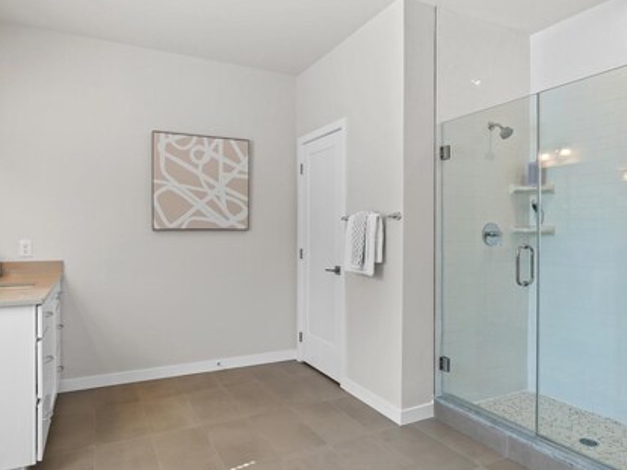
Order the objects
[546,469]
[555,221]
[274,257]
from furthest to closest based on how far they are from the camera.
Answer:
[274,257] > [555,221] > [546,469]

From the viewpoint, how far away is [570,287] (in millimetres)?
2861

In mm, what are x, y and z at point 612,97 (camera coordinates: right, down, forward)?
(1774, -812, 2620)

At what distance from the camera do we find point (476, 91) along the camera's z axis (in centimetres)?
321

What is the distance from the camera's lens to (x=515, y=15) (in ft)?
10.4

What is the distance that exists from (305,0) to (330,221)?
1.62m

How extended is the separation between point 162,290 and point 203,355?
0.67 metres

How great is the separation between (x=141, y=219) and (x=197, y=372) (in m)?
1.36

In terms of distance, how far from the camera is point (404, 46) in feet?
9.45

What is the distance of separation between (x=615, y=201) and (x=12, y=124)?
13.4 feet

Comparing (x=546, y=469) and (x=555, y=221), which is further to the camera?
(x=555, y=221)

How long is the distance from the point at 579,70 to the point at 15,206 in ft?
13.5

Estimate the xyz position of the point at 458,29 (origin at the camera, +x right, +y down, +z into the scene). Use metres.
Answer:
(1.01, -1.42, 3.12)

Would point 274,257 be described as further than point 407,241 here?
Yes

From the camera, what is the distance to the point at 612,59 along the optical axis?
292cm

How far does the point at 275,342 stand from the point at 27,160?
96.6 inches

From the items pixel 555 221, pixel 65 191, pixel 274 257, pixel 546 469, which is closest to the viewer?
pixel 546 469

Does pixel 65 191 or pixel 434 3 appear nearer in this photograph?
pixel 434 3

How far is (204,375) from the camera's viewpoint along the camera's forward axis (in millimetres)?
3876

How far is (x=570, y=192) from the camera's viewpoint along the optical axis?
2814mm

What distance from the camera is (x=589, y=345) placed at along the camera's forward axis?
9.25 ft

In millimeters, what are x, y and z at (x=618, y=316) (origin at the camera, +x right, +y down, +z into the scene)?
(1889, 505, 2711)

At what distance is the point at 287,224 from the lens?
432cm
